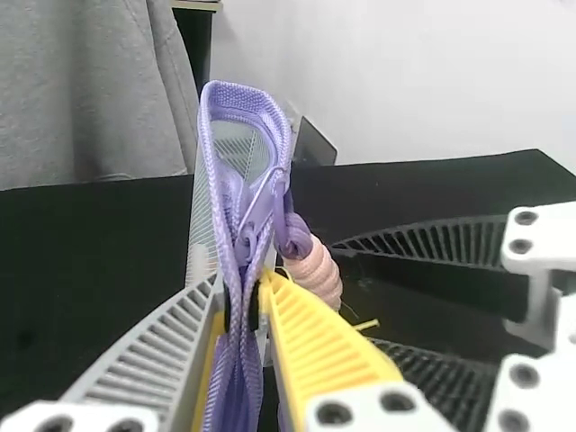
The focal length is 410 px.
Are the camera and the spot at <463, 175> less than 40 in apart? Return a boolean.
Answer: True
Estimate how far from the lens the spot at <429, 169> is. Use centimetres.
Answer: 59.1 cm.
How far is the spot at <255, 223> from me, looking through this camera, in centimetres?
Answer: 13.4 cm.
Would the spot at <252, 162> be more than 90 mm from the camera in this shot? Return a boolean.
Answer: True
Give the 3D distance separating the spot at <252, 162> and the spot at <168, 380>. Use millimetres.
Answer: 91 mm.
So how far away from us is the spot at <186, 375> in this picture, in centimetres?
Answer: 8.6 cm.
